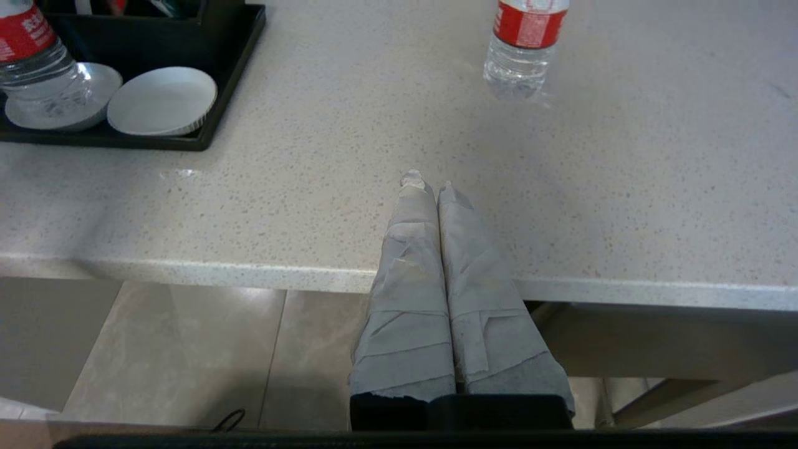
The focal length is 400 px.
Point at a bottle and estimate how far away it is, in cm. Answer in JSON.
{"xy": [527, 22], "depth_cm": 37.2}
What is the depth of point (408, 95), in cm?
42.8
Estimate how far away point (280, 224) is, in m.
0.338
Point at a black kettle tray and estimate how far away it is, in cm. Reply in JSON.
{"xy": [137, 44], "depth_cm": 41.5}
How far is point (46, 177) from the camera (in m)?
0.361
